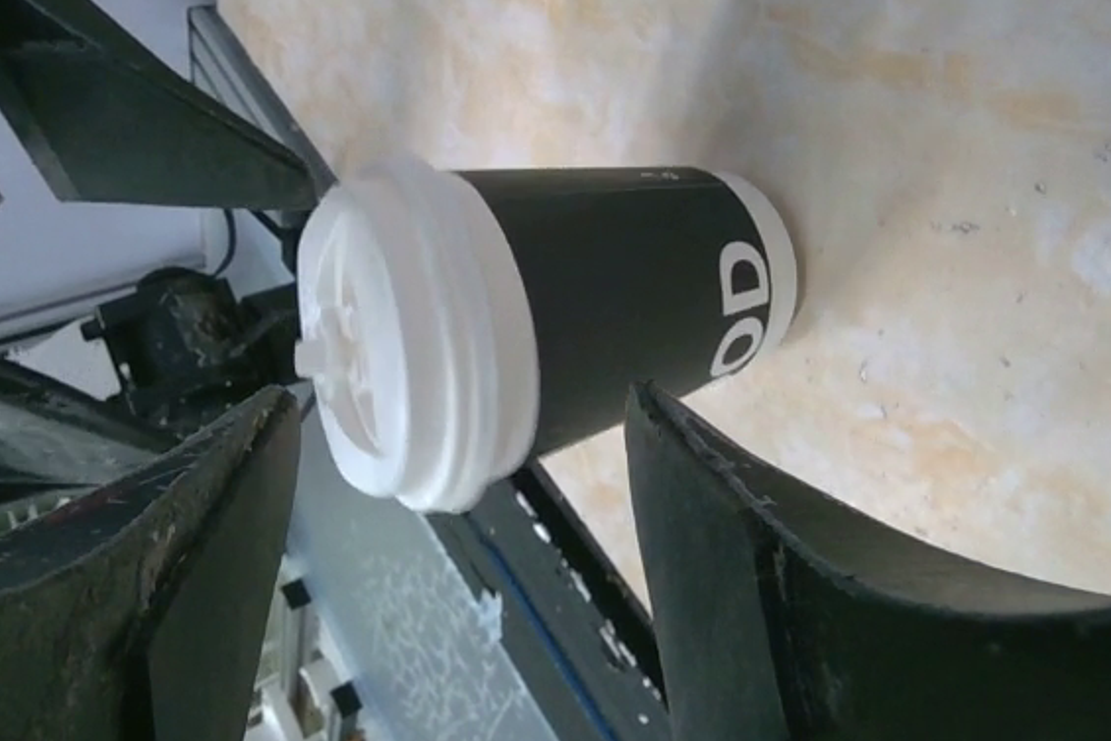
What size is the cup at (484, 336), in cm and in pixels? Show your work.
True size: about 12.9 cm
Edge pixels: (301, 330), (772, 347)
Size in pixels = sqrt((772 - 301)^2 + (347 - 330)^2) = 471 px
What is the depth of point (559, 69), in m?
0.312
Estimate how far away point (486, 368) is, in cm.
17.6
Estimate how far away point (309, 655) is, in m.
0.956
